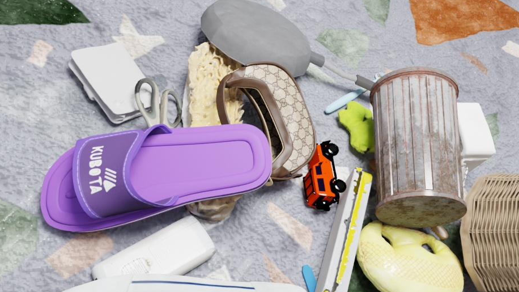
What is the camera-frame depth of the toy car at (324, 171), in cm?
74.3
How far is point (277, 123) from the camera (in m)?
0.670
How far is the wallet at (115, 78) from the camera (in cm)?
70.8
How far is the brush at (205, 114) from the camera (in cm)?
71.3
